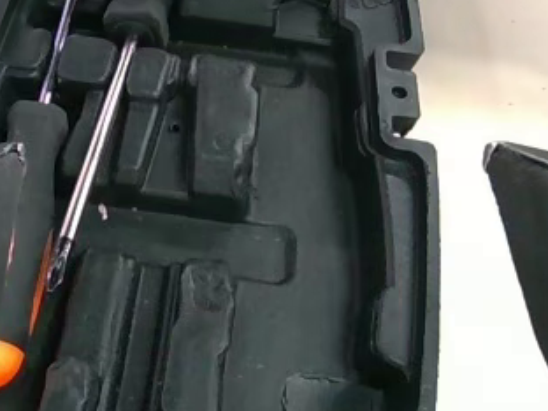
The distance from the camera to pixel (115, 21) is 22 centimeters.
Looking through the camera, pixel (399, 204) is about 21 centimeters away.
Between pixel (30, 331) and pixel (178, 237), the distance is 5 centimeters.
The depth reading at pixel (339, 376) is 19 centimeters.
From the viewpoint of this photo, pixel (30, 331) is 18 centimeters away.
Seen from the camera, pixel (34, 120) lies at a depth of 20 centimeters.
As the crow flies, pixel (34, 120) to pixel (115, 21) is 5 centimeters.
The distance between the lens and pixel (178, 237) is 21 centimeters.
